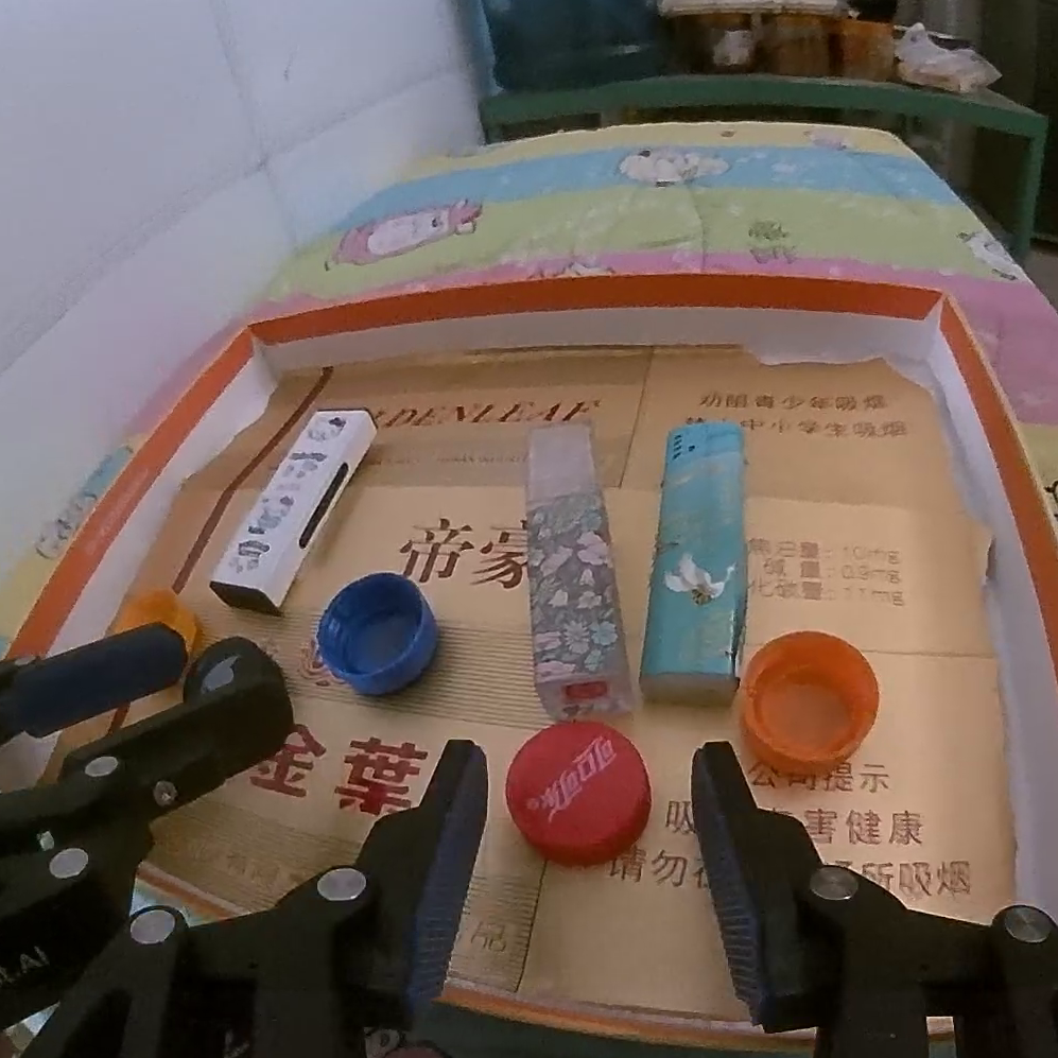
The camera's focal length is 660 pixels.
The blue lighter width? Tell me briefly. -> Around 2.2 centimeters across.
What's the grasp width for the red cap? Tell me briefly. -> Something like 2.8 centimeters.
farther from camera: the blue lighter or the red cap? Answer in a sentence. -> I think the blue lighter.
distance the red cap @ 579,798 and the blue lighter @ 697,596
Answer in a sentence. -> I get 5.3 centimeters.
